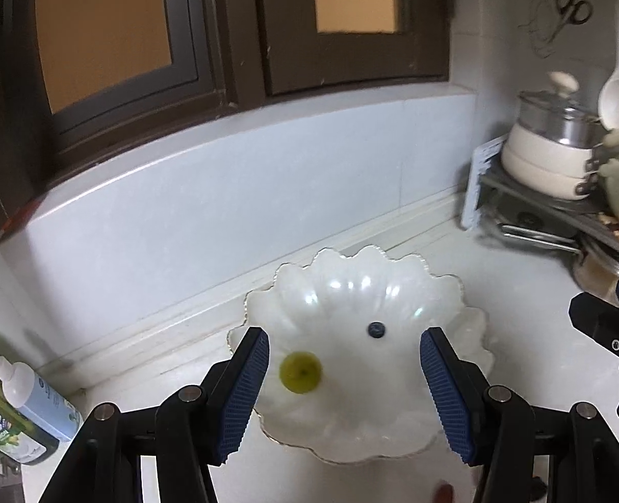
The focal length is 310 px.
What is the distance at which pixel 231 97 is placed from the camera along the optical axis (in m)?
0.365

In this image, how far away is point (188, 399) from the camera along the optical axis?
0.244 feet

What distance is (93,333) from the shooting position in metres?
0.338

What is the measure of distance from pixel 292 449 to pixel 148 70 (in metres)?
0.503

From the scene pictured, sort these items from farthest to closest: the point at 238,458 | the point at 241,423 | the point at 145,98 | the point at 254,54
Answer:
the point at 145,98 > the point at 254,54 > the point at 238,458 > the point at 241,423

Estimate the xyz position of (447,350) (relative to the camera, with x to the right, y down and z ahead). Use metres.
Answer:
(0.044, 0.032, 0.090)

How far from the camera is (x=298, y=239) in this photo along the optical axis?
1.422 feet

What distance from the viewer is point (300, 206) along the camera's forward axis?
15.99 inches

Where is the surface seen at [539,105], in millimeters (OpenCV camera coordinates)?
(323, -213, 324)

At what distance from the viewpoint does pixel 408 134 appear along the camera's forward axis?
0.427 metres

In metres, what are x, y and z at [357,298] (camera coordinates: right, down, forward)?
(0.064, 0.063, 0.415)

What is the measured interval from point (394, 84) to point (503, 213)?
1.041 ft

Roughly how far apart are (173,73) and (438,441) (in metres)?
0.561

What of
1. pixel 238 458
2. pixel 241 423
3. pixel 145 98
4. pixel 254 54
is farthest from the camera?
pixel 145 98

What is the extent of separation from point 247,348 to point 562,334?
44.5 centimetres

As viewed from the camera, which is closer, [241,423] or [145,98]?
[241,423]

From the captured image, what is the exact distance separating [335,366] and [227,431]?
30.0 centimetres

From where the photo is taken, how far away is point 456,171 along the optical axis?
527 millimetres

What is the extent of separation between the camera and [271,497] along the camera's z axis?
241 millimetres

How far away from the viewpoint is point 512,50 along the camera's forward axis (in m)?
0.413

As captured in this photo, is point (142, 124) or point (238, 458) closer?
point (238, 458)

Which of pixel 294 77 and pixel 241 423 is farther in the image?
pixel 294 77

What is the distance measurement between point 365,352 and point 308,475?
0.163m
